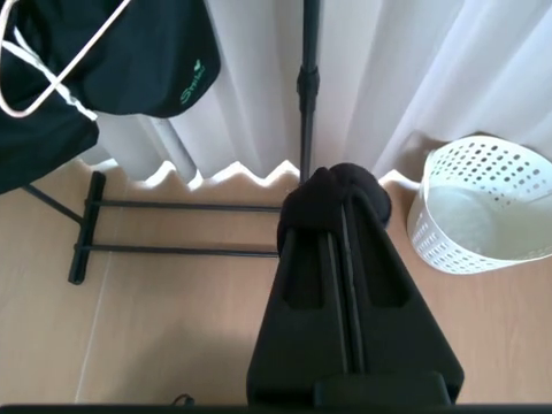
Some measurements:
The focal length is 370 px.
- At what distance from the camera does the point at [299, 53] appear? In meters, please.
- Looks like 0.798 m.
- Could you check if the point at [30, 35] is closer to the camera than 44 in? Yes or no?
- Yes
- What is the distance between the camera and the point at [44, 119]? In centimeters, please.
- Estimated at 58.4 cm.
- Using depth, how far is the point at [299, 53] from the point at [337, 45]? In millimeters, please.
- Straight line: 84 mm.
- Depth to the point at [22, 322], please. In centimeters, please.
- Roughly 126.6 cm from the viewpoint.
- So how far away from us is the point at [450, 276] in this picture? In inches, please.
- It's roughly 49.2 in from the lens.
